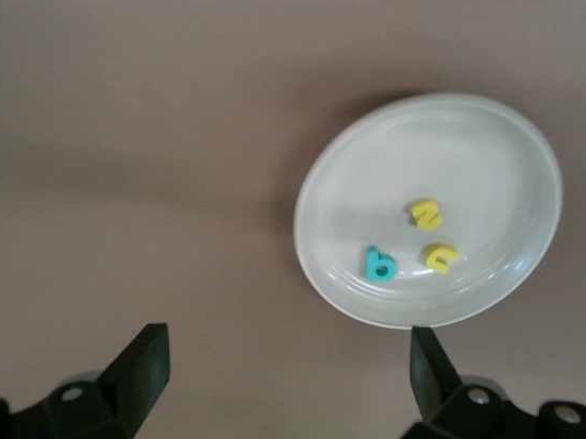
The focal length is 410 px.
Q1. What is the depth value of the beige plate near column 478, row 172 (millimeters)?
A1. 309

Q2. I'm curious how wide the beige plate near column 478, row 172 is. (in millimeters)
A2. 199

